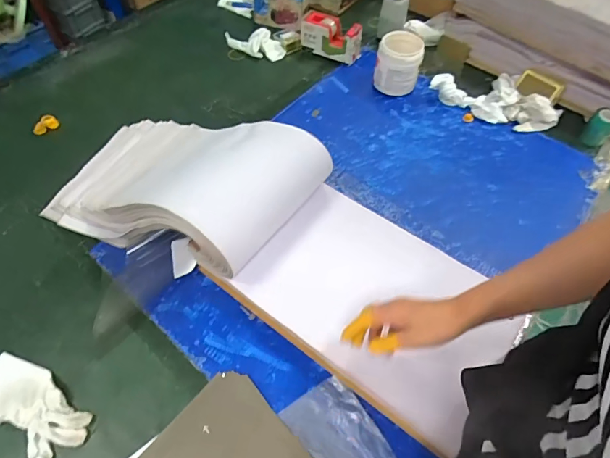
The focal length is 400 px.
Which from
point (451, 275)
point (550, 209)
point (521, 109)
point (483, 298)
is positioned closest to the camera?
point (483, 298)

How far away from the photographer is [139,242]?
679 millimetres

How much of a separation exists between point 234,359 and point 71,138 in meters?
0.601

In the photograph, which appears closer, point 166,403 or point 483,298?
point 483,298

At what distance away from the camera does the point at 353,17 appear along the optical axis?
1.118m

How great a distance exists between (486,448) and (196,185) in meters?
0.534

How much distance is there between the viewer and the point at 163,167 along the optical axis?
0.694 metres

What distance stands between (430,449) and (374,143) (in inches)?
22.45

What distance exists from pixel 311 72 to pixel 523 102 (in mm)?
480

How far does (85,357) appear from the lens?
58.8 cm

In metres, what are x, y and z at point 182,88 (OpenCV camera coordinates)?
(-0.303, -0.348, 0.995)

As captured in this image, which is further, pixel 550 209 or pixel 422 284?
pixel 550 209

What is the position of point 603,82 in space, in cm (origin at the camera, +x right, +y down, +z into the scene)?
(62.3, -30.4, 84.0)

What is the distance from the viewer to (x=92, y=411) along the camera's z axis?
0.552m

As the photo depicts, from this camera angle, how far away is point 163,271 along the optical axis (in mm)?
665

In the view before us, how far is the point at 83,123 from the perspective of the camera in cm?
86.1

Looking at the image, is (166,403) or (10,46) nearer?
(166,403)

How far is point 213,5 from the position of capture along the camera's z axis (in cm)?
109.8

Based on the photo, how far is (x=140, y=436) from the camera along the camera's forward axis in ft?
1.751

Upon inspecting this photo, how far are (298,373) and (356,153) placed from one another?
45.5 cm

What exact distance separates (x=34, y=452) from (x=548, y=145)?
104.6 cm

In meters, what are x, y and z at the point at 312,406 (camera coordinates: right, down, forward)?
(0.011, 0.245, 0.558)

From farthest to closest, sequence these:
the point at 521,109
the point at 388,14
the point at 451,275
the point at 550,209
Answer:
the point at 388,14
the point at 521,109
the point at 550,209
the point at 451,275
